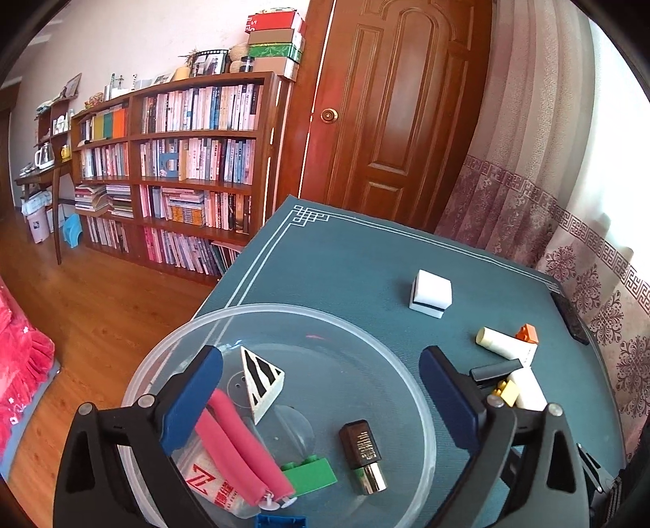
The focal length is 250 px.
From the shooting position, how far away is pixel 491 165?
569 mm

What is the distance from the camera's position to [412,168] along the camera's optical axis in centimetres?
100.2

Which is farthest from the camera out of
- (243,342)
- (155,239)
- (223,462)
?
(155,239)

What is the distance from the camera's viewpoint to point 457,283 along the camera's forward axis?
0.368m

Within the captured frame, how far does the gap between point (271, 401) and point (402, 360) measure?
136 mm

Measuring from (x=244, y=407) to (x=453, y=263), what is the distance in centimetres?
41.4

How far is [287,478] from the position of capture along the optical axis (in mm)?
111

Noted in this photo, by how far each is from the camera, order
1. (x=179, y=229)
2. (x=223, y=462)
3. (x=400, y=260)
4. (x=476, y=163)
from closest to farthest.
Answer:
(x=223, y=462) → (x=400, y=260) → (x=476, y=163) → (x=179, y=229)

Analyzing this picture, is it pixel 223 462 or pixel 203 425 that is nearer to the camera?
pixel 223 462

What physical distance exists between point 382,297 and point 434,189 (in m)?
0.964

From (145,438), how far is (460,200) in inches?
38.53

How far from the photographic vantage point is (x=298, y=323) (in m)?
0.219

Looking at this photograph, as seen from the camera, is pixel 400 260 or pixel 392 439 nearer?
pixel 392 439

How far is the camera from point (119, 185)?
3.469 ft

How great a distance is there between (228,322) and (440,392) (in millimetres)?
175

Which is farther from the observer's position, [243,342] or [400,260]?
[400,260]

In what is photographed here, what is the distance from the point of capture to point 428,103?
0.818 m

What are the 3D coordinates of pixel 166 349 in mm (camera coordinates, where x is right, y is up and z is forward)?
(-121, -57, 164)

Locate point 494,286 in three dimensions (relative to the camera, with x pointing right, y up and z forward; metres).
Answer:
(0.325, -0.016, 0.385)

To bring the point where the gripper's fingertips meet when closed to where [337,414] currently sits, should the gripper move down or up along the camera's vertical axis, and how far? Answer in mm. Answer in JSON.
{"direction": "down", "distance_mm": 76}

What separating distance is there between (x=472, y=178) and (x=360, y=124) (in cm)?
52.7

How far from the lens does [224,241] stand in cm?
115.0

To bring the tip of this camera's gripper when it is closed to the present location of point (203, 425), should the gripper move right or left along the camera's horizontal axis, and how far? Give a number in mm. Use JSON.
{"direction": "left", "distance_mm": 72}

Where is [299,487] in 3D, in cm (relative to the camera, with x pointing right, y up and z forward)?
(-1.2, -12.4, 10.8)

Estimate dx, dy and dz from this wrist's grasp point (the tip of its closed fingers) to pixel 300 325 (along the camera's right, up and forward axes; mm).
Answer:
(-18, -8, 89)

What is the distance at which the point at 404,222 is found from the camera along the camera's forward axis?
114.6 centimetres

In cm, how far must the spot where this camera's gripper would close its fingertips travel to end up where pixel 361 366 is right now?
9.2
